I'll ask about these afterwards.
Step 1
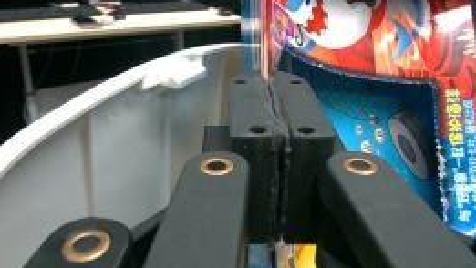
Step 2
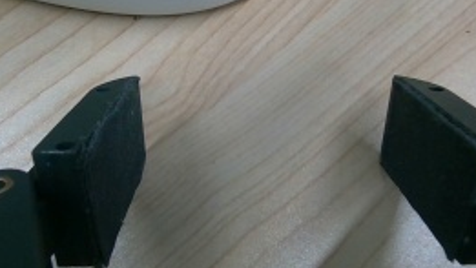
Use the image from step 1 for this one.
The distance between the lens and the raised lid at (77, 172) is 0.100 m.
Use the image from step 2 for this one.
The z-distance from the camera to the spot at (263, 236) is 0.100 m.
